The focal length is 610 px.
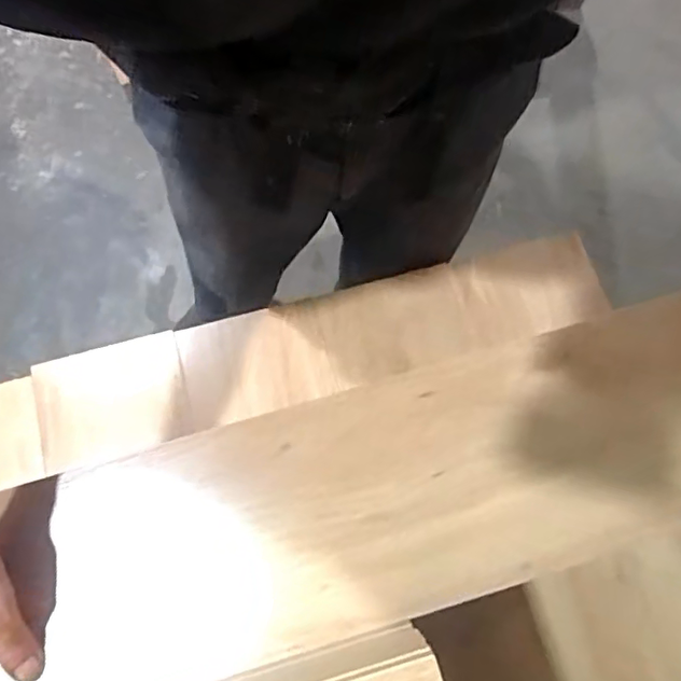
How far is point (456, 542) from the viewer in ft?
1.470

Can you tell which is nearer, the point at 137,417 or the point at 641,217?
the point at 137,417

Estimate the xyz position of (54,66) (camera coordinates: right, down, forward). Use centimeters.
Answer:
(-74.8, -71.4, 158.3)

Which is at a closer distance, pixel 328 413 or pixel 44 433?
pixel 328 413

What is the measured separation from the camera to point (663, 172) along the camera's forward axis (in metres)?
1.305

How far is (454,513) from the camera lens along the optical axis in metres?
0.456

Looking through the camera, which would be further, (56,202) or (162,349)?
(56,202)

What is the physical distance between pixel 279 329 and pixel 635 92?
109.8cm

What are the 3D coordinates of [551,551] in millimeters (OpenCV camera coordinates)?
(154, 155, 449)

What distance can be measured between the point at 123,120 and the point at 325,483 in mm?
1315

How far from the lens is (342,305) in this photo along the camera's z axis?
76.8 cm

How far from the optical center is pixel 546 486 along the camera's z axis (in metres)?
0.465

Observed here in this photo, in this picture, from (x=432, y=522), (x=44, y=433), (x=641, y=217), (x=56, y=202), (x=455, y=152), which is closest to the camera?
(x=432, y=522)

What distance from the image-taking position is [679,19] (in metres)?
1.331

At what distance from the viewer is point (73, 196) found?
4.803ft

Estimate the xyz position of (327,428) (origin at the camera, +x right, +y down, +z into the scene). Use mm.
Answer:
(-11, 69, 477)

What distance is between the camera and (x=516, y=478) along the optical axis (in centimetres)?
46.5

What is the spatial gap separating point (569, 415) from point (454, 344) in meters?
0.259

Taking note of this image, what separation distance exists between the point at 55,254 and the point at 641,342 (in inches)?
51.70

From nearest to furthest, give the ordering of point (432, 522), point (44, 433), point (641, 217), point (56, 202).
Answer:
point (432, 522), point (44, 433), point (641, 217), point (56, 202)

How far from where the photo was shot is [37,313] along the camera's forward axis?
4.463 feet

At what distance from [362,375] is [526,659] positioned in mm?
348

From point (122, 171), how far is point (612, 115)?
44.91 inches
